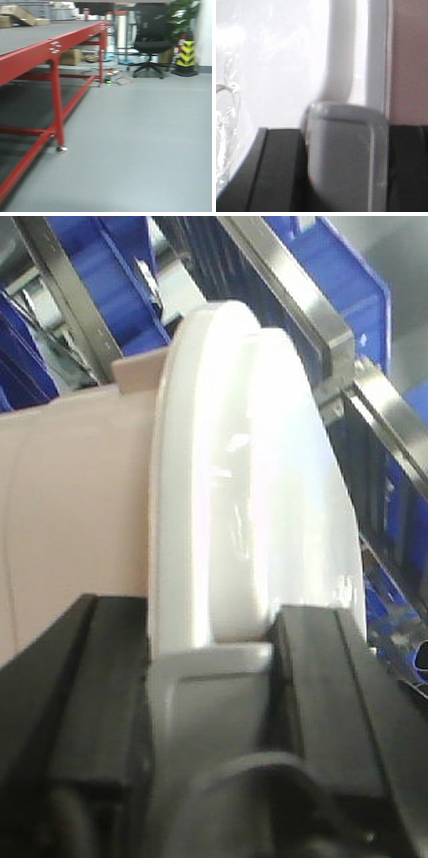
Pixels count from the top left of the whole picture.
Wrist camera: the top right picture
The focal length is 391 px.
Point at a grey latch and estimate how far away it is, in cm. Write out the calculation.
Location: (346, 133)
Opposite edges: (308, 176), (387, 176)
Apparent size = 387 − 308 = 79 px
Real size ≈ 1.9 cm
Depth = focal length × real size / apparent size = 391 × 1.9 / 79 = 9.4 cm
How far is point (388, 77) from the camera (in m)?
0.124
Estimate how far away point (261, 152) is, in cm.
9.6
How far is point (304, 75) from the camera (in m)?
0.136
